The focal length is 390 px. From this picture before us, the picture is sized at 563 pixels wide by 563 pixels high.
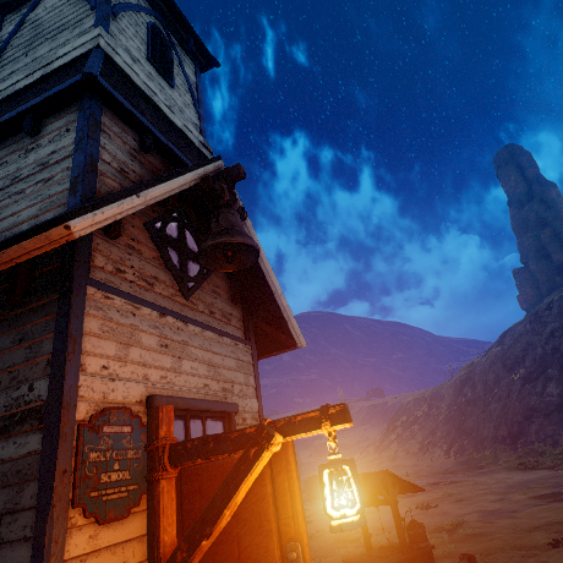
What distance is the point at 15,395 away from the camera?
161 inches

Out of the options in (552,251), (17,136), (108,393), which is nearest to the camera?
(108,393)

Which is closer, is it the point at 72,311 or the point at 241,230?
the point at 72,311

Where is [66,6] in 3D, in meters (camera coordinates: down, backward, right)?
(-5.63, -8.05, -4.36)

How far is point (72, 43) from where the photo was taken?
7.02 m

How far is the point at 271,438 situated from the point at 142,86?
729cm

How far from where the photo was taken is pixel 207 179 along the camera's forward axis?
6114 mm

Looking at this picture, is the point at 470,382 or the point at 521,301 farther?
the point at 521,301

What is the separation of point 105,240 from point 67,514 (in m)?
2.91

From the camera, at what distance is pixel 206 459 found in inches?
119

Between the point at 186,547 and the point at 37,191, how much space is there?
4.70 m

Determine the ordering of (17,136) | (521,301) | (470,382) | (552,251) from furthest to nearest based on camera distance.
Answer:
(521,301)
(552,251)
(470,382)
(17,136)

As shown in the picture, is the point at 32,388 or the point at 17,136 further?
the point at 17,136

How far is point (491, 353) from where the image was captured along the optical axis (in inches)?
1807

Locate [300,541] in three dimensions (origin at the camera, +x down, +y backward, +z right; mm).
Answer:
(2411, -3794, 196)

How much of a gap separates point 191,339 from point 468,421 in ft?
132

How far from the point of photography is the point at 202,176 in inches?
244

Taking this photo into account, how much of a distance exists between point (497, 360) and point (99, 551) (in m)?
47.3

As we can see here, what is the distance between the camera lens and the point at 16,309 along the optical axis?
4.57 metres

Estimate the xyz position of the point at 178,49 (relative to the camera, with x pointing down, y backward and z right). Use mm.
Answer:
(-6050, -10082, -2655)

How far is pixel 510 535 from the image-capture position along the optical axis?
10.7 m

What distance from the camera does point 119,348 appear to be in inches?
184

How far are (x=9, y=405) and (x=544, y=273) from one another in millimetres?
61969
